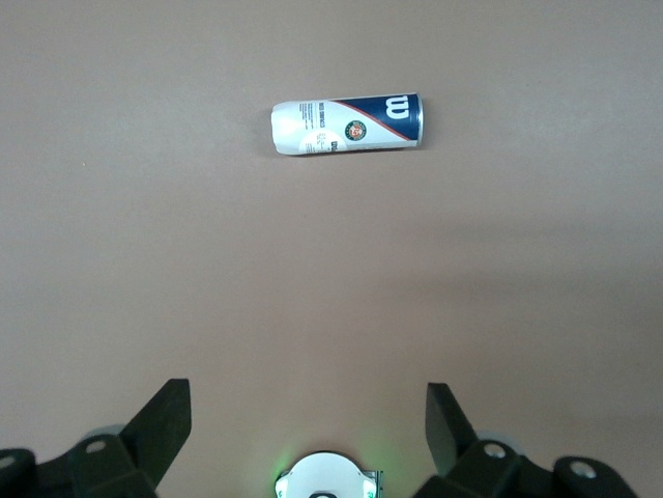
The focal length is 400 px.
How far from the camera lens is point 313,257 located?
0.67 m

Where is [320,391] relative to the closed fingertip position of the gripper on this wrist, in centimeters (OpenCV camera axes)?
(-1.5, 18.6, 55.6)

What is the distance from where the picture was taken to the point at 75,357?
715 millimetres

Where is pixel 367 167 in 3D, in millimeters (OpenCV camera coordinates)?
(52, -136, 638)

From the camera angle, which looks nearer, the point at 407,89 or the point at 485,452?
the point at 485,452

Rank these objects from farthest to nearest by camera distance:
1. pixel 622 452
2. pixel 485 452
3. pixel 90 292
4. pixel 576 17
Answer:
pixel 622 452
pixel 90 292
pixel 576 17
pixel 485 452

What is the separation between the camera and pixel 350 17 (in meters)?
0.59

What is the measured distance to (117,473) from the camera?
0.305 feet

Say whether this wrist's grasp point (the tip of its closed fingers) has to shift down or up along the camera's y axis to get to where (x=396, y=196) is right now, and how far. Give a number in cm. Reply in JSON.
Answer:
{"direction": "up", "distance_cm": 15.4}

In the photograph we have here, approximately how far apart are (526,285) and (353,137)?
1.256ft

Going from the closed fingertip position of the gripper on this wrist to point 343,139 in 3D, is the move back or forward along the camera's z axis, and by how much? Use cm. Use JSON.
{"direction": "forward", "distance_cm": 40.4}

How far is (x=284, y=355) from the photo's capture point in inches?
27.83

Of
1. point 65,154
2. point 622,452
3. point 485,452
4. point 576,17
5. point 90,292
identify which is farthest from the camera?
point 622,452

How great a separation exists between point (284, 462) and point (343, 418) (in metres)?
0.15

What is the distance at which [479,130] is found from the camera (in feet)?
2.04

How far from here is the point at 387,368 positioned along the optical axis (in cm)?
70.8

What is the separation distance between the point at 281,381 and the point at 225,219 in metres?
0.30

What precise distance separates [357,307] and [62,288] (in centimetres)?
51.1

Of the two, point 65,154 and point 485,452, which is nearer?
point 485,452

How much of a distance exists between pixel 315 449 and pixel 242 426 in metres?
0.14

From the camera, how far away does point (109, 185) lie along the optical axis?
2.136 feet

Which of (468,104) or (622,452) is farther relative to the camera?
(622,452)

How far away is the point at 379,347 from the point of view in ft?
2.30

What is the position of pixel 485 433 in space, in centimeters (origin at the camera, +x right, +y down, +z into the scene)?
(27.6, 32.9, 73.2)

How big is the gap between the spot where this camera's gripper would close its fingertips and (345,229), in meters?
0.51

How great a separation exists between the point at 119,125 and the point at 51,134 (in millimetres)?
113

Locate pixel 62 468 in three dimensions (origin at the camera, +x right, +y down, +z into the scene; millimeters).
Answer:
(-70, 55, 102)
